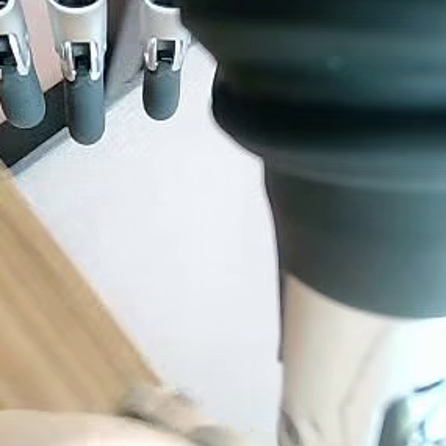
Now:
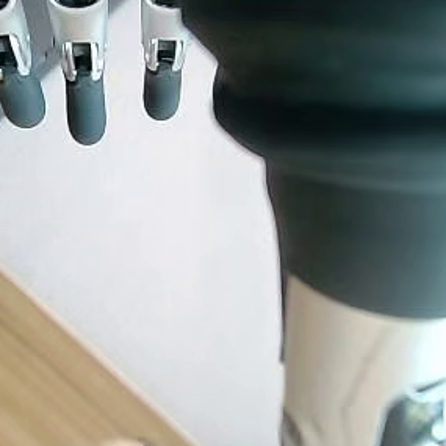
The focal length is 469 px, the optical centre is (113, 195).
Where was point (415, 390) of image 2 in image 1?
on the gripper
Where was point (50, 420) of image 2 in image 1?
[86, 379]
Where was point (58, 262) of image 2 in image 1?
[106, 256]
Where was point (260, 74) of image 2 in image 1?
on the gripper
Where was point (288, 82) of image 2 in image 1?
on the gripper
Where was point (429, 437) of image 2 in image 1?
on the gripper
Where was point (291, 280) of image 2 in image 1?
on the gripper
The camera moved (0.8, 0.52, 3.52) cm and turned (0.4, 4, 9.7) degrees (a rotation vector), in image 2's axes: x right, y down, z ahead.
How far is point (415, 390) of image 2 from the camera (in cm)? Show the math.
Match in image 1: it moves with the camera, so can't triangulate
Estimated depth ≈ 7.0 cm
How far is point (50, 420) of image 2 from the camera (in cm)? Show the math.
Match in image 1: (86, 379)
Lens distortion: small
Without the rotation = (86, 379) rotated by (-0.4, -4, -9.7) degrees = (85, 388)
Shift in x = 85 − 50 = 35 px
Pixels from centre = 85 − 113 = -28 px
Depth = (focal length × move right − pixels from centre × move ahead) / shift = (469 × 0.8 − (-28) × 3.52) / 35 = (375.2 − (-98.56)) / 35 = 473.76 / 35 = 13.5 cm
